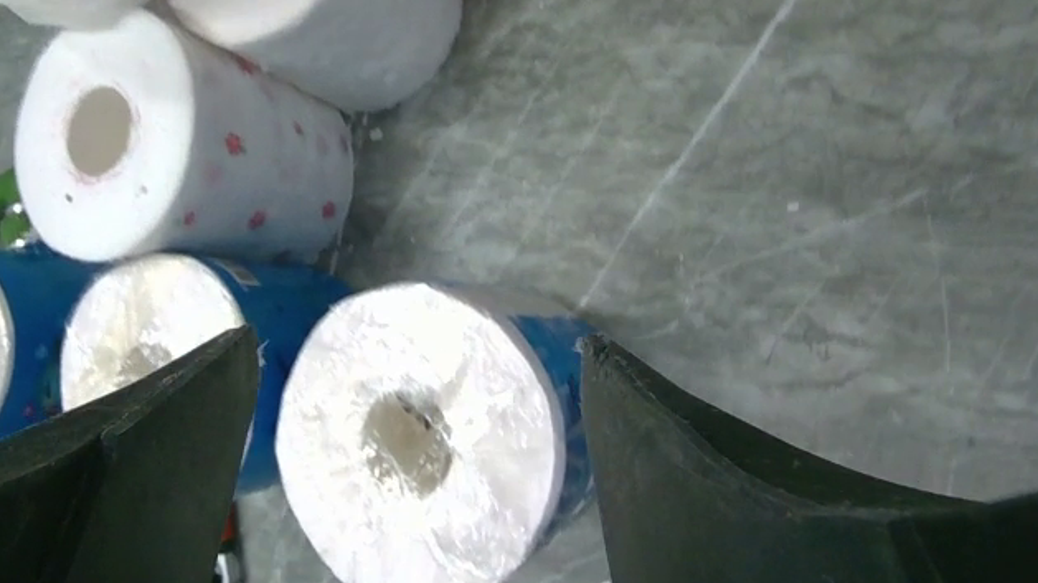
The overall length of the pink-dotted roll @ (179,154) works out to 6 in.
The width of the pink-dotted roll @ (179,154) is 3 in.
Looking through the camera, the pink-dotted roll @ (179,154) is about 11 in away.
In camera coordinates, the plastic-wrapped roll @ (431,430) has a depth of 9 in.
